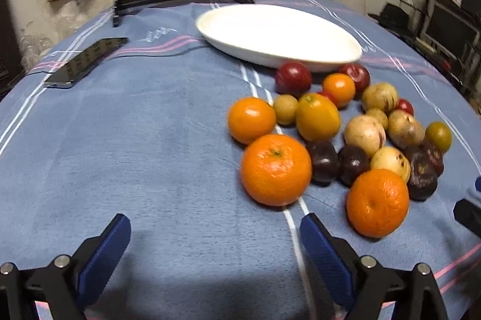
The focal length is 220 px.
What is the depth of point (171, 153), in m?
0.169
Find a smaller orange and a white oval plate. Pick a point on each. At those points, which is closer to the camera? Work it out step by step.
Smaller orange: pixel (251, 116), depth ~ 15.3 cm
White oval plate: pixel (264, 35), depth ~ 32.5 cm
Compare the depths: 15.3 < 32.5
Closer to the camera: smaller orange
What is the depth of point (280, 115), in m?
0.179
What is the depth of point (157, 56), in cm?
28.4
